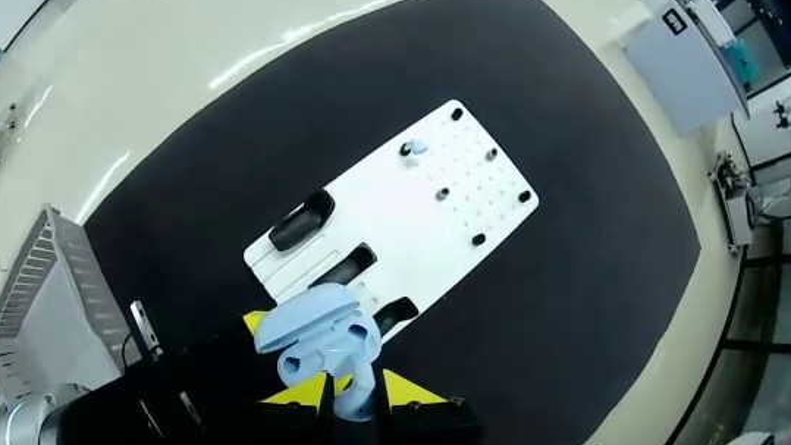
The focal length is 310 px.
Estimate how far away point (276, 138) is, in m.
0.311
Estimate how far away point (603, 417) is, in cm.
31.5
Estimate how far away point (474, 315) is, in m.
0.310
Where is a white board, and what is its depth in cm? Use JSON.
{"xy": [391, 210], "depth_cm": 30.6}
